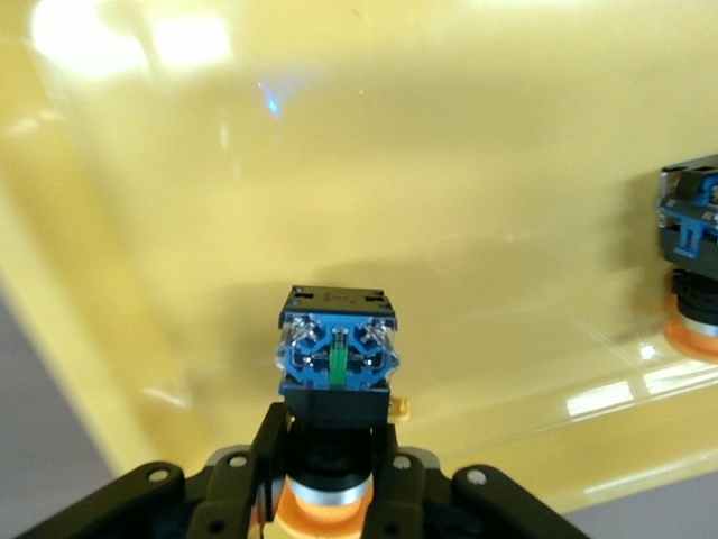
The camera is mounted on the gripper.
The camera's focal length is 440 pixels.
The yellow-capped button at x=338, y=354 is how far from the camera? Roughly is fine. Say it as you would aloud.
Thirteen centimetres.

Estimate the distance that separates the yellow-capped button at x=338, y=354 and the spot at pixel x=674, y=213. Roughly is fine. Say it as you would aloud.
Fifteen centimetres.

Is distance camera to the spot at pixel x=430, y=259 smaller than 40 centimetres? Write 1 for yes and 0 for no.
1

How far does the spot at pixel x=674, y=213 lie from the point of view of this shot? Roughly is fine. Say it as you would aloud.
Seventeen centimetres.

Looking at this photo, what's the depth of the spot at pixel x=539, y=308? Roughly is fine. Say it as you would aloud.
Nineteen centimetres.

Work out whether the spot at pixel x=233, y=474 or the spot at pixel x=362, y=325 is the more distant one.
The spot at pixel x=362, y=325.

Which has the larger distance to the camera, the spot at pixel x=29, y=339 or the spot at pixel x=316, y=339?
The spot at pixel x=29, y=339.

